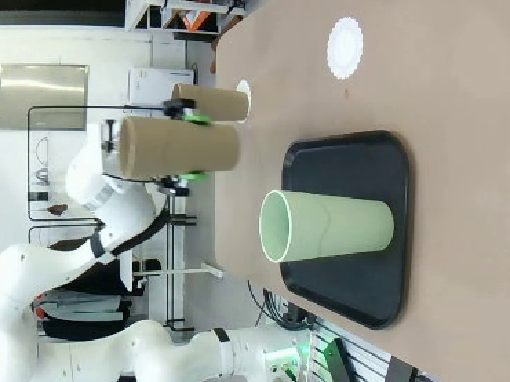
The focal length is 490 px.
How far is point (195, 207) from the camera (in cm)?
418.6
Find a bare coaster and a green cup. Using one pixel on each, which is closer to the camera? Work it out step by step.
Bare coaster: pixel (346, 48), depth: about 66.8 cm
Green cup: pixel (327, 226), depth: about 56.3 cm
Compare the depths: 56.3 < 66.8
Answer: green cup
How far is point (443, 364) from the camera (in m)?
0.518
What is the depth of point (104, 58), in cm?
419.0
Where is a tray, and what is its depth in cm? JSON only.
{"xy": [354, 275], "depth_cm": 69.6}
